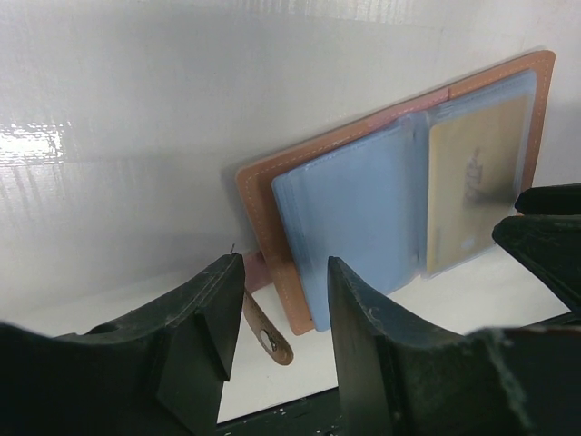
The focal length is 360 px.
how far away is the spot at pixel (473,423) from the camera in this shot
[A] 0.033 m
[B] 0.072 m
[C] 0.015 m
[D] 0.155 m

A

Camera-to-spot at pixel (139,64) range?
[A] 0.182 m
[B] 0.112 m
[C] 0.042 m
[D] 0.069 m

B

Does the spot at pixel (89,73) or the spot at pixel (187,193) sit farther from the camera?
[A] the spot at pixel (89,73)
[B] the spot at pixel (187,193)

B

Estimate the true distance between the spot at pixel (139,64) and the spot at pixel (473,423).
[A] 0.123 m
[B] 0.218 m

A

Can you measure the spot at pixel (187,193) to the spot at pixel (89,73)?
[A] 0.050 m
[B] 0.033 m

A

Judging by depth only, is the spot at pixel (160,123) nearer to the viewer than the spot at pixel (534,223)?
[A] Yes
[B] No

A

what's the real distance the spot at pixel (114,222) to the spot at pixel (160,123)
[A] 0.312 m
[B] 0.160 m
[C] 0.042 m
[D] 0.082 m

C

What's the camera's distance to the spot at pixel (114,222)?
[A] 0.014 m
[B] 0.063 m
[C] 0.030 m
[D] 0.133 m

D

